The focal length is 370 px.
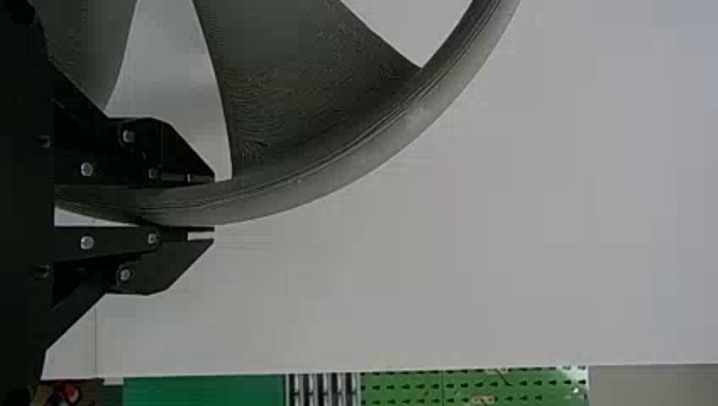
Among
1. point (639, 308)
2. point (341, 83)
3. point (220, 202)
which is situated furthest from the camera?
point (639, 308)

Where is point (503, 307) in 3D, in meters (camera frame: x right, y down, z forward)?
(0.143, 0.101, 0.364)

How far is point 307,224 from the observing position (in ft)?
1.208

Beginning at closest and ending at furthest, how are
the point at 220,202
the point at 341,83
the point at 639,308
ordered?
the point at 220,202, the point at 341,83, the point at 639,308

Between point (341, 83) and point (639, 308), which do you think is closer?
point (341, 83)

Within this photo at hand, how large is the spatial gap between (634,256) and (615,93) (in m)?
0.164

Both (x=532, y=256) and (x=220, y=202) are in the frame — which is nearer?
(x=220, y=202)

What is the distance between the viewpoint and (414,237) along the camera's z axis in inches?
14.41

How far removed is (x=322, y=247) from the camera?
368mm

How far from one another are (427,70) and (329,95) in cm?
4.2

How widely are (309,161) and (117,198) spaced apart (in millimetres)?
68

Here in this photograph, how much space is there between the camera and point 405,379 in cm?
122.0

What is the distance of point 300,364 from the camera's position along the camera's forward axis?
14.45 inches

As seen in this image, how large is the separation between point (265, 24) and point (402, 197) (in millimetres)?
246

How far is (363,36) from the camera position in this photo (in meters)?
0.143

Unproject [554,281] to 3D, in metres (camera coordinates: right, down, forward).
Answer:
(0.194, 0.075, 0.363)

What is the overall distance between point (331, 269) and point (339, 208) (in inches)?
2.43

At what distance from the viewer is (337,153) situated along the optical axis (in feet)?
0.387

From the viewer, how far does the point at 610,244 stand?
362mm

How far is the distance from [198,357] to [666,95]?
0.540m

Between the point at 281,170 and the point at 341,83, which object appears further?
the point at 341,83

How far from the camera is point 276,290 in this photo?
368 mm

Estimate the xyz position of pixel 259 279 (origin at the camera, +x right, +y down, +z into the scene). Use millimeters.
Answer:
(-102, 74, 369)
